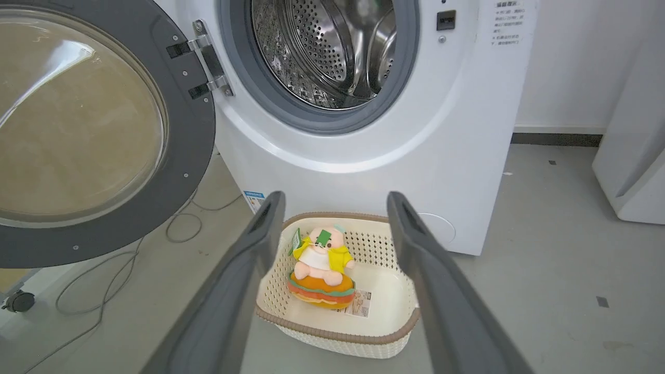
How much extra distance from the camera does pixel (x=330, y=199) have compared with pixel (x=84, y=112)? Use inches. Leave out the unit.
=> 9
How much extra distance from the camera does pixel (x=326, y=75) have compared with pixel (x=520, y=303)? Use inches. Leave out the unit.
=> 13
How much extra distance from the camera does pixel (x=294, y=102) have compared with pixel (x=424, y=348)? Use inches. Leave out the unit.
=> 4
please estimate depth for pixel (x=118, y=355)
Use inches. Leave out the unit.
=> 22
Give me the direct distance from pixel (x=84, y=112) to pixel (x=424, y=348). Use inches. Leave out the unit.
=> 27
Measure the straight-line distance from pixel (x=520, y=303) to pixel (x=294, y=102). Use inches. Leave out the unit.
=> 24
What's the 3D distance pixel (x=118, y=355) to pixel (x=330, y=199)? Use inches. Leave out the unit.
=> 24
